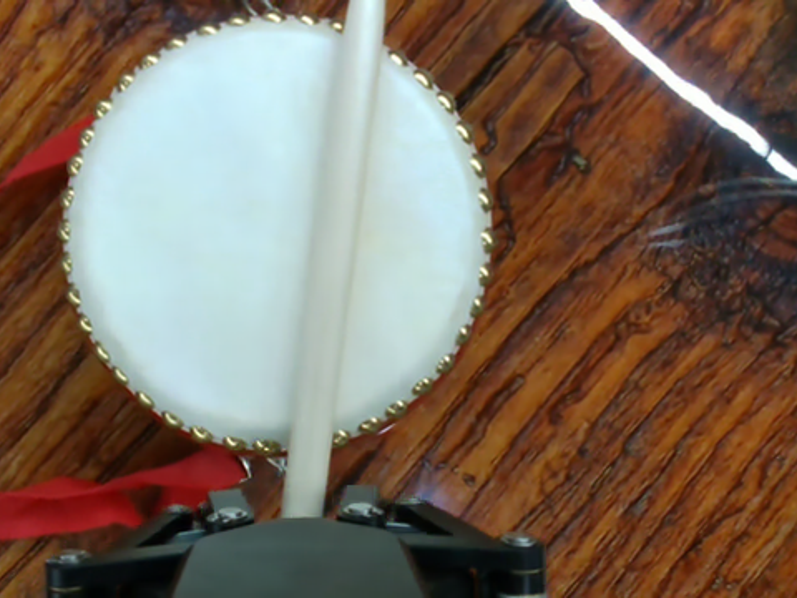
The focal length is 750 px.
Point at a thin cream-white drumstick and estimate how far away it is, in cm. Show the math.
Pixel: (354, 77)
Edges: (311, 255), (353, 260)
Size in pixels = √((353 − 311)² + (260 − 255)²) = 42 px
Real size ≈ 1.5 cm
Depth = focal length × real size ÷ size in pixels = 750 × 1.5 ÷ 42 = 26.8 cm
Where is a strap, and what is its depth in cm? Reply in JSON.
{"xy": [63, 505], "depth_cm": 37.4}
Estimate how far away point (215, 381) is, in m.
0.277
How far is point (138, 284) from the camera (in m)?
0.276
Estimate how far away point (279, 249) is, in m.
0.274
